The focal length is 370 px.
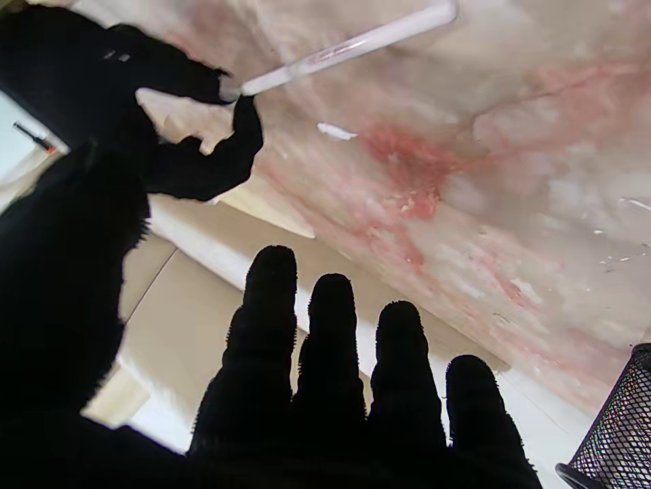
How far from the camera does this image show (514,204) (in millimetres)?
221

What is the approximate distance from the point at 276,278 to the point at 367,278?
525 millimetres

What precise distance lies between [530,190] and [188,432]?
0.551 metres

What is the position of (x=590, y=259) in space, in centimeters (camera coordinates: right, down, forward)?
(15.1, 0.9, 21.7)

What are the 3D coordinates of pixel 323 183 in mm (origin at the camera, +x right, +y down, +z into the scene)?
(-2, -65, 400)

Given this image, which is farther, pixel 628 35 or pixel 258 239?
pixel 258 239

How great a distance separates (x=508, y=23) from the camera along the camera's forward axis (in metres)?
0.138

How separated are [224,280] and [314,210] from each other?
10.10 inches

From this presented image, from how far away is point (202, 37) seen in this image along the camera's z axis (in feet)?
1.007

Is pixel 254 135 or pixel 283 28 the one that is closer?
pixel 283 28

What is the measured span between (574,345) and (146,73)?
0.376 metres

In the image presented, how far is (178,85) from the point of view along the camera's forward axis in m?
0.198

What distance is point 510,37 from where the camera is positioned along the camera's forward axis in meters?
0.141

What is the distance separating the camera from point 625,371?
255 millimetres

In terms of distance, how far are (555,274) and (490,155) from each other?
108 mm

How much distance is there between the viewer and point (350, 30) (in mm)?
191

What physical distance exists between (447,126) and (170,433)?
569 millimetres

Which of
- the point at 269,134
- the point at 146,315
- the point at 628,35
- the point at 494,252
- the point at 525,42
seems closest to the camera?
the point at 628,35

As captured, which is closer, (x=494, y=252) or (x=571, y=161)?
(x=571, y=161)

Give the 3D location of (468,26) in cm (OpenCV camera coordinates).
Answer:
(5.6, -8.5, 14.8)

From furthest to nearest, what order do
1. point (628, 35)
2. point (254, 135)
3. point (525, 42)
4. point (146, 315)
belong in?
point (146, 315) > point (254, 135) > point (525, 42) > point (628, 35)

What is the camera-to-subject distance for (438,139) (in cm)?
21.7

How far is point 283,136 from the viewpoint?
0.370 m
